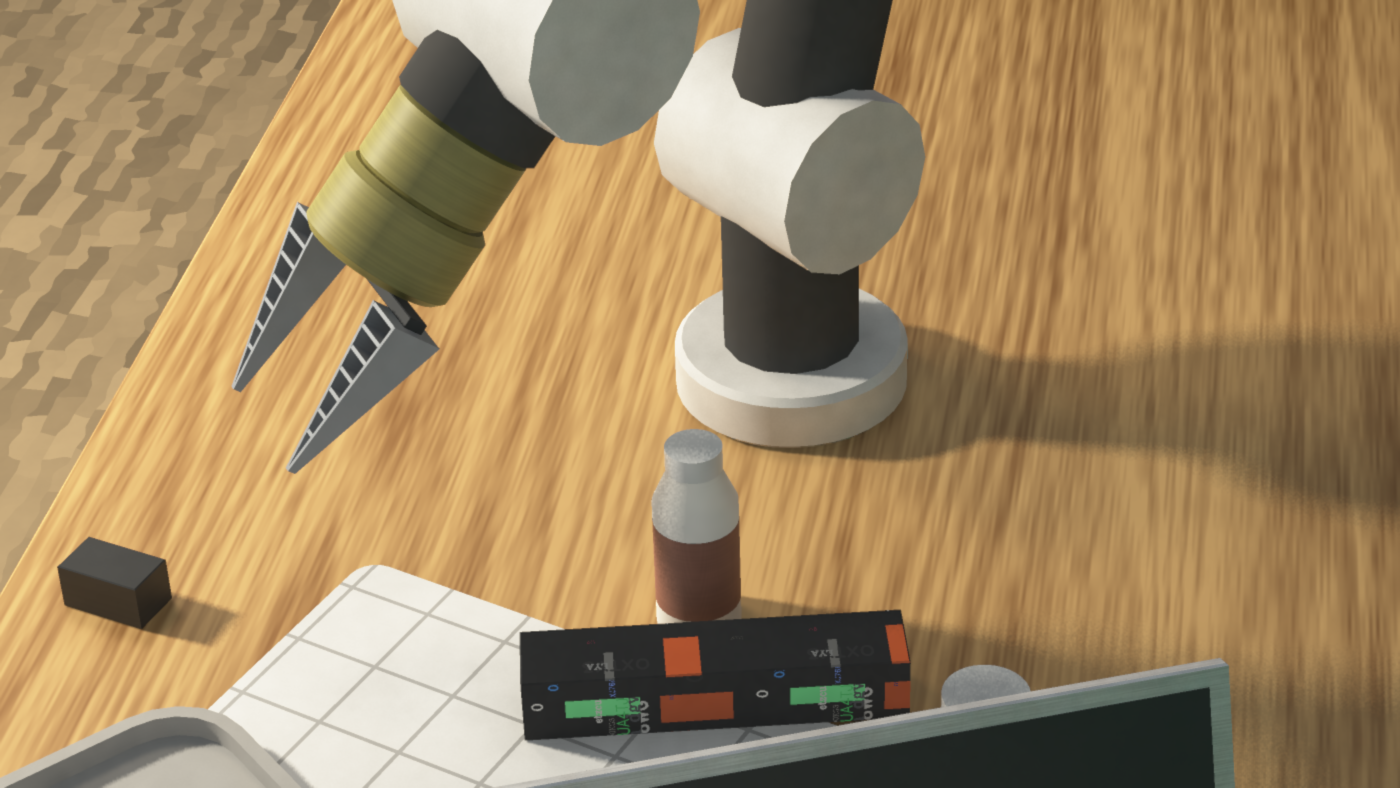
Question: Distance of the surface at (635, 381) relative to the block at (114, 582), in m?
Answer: 0.35 m

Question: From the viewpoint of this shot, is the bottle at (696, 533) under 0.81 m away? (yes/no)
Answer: no

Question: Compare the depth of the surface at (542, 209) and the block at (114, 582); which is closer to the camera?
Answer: the block at (114, 582)

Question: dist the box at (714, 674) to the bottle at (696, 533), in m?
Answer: 0.08 m

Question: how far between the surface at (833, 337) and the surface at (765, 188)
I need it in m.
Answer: 0.13 m

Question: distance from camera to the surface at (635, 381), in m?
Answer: 1.78 m

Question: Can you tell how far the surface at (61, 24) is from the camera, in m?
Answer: 3.89 m

